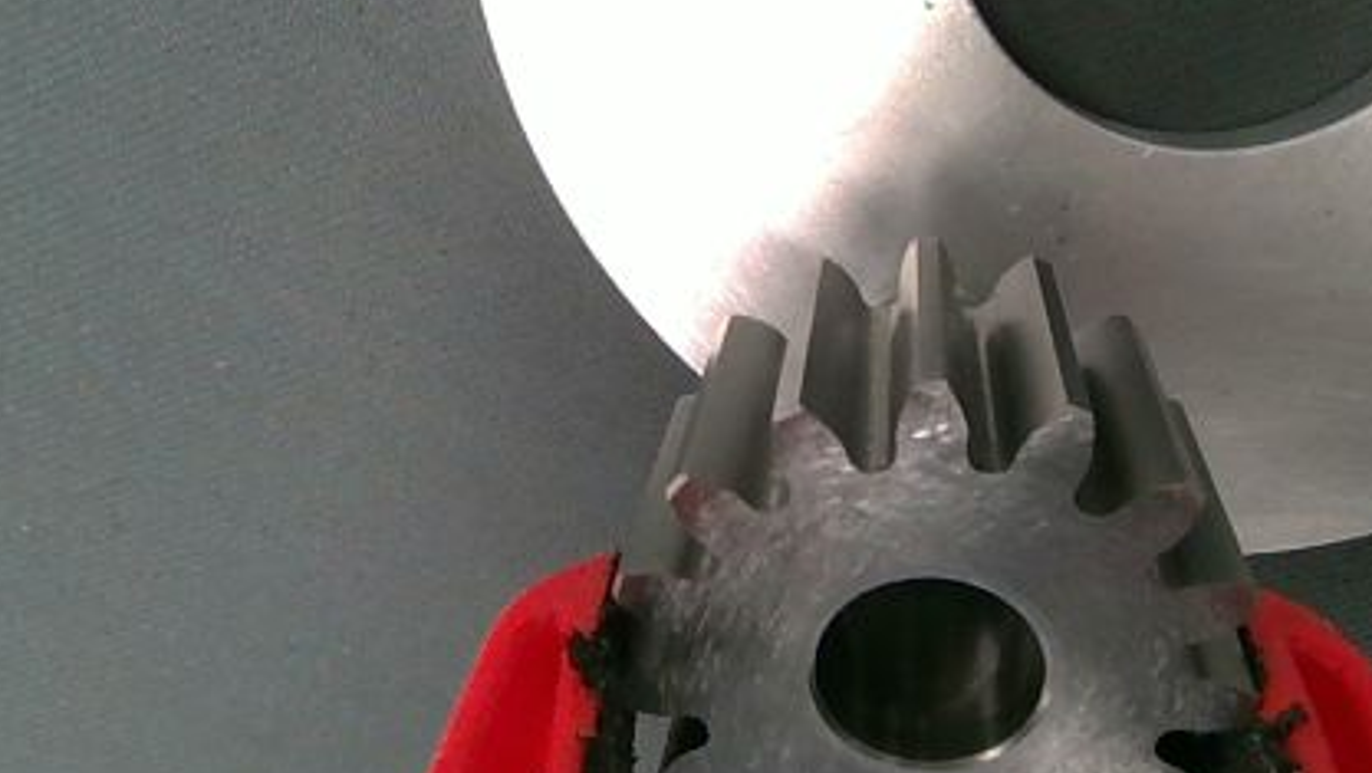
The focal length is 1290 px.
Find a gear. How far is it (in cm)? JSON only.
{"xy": [1015, 544], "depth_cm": 7.8}
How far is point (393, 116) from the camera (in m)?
0.127
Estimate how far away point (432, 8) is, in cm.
12.3
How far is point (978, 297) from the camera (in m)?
0.123
